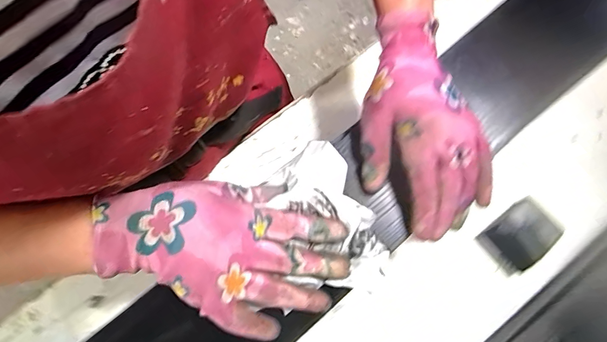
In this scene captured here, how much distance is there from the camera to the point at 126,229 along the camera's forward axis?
263 millimetres

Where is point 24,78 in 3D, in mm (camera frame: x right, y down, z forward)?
(-127, -42, 173)

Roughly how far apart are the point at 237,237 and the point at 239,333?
0.231ft

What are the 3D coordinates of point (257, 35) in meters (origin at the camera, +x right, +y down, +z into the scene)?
(-0.038, -0.112, 0.313)

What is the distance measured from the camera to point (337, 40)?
145.3 centimetres

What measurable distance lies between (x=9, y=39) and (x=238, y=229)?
0.162 m

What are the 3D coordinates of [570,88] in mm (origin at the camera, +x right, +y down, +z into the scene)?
(453, -140, 640)

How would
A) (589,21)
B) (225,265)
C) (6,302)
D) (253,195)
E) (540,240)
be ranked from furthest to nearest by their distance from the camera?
(6,302), (589,21), (540,240), (253,195), (225,265)

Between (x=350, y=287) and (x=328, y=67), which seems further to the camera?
(x=328, y=67)

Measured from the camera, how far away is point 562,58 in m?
0.626

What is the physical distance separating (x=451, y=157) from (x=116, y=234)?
24.9cm

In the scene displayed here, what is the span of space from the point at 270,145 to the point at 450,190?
0.234 m

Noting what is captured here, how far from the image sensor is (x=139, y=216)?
0.264m

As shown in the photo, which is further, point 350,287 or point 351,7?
point 351,7

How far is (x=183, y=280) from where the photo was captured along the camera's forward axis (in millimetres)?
267

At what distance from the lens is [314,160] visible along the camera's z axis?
0.318m

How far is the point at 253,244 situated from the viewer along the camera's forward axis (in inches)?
10.57

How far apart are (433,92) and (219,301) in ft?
0.724

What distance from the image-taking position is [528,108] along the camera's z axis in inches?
29.08

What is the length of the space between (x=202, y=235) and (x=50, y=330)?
0.295 metres

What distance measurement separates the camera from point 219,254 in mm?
260

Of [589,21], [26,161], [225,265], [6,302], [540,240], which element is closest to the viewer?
[26,161]

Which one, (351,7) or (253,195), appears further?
(351,7)
